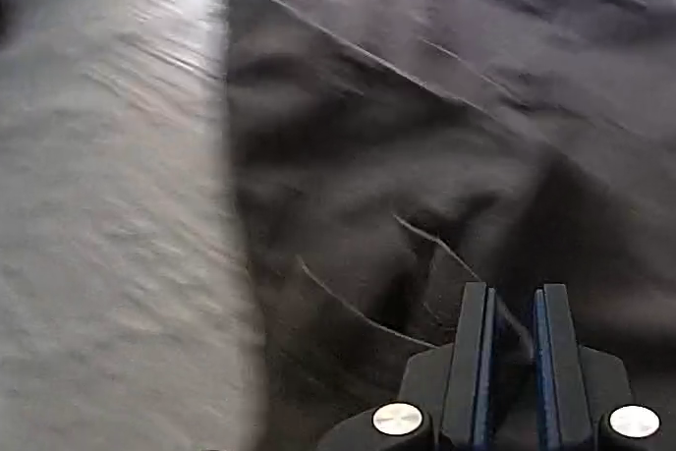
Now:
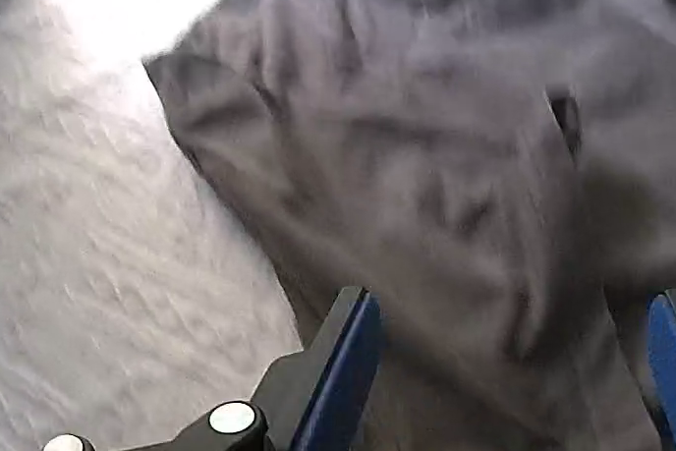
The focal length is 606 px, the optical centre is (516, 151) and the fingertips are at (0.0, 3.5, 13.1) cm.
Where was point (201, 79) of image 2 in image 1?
[277, 39]
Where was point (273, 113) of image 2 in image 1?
[344, 87]
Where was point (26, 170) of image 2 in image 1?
[75, 96]
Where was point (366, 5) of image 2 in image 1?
out of view
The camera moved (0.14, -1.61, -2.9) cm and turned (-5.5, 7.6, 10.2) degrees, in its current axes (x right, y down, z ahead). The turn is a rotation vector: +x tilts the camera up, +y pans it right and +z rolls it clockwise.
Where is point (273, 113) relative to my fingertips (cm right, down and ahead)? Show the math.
Same point in image 1: (344, 87)
Lens distortion: significant, but it mostly cancels in the depth
Corrected for the turn = (344, 87) rotated by (5.5, -7.6, -10.2) degrees = (236, 64)
Shift in y = 64 - 113 = -49 px
Pixels from centre = 64 - 151 = -87 px
Depth = (focal length × move down - pixels from centre × move ahead) / shift = (606 × (-1.61) - (-87) × (-2.9)) / (-49) = (-975.66 - 252.3) / (-49) = -1227.96 / (-49) = 25.1 cm
Right of the camera ≈ -10.7 cm
Down from the camera ≈ -1.7 cm
Offset = (right, down, depth) - fingertips = (-10.7, -1.7, 25.1) - (0.0, 3.5, 13.1) = (-10.7, -5.2, 12.0) cm
Between the fingers? no
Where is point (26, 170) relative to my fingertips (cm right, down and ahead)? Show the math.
Same point in image 1: (75, 96)
Lens distortion: too large to triangulate
Depth by eye ≈ 22.8 cm
Right of the camera ≈ -24.4 cm
Down from the camera ≈ 0.9 cm
Offset = (right, down, depth) - fingertips = (-24.4, 0.9, 22.8) - (0.0, 3.5, 13.1) = (-24.4, -2.6, 9.7) cm
Between the fingers? no
